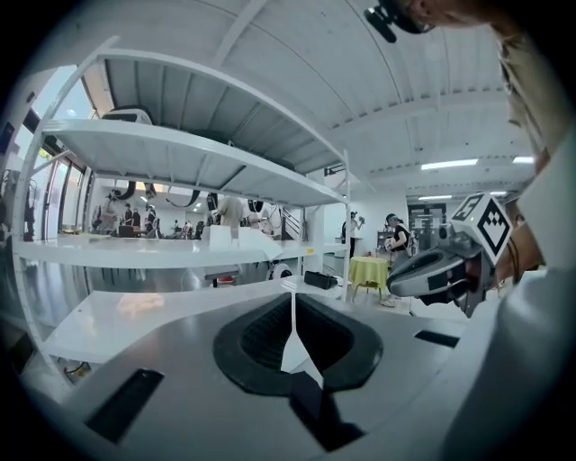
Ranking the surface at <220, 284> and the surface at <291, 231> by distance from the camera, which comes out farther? From the camera's viewpoint, the farther of the surface at <220, 284> and the surface at <291, 231> is the surface at <291, 231>.
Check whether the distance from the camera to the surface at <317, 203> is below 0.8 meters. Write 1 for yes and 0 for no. 0
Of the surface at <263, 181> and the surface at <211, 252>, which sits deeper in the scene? Between the surface at <211, 252> and the surface at <263, 181>, the one that lies farther from the camera is the surface at <263, 181>.
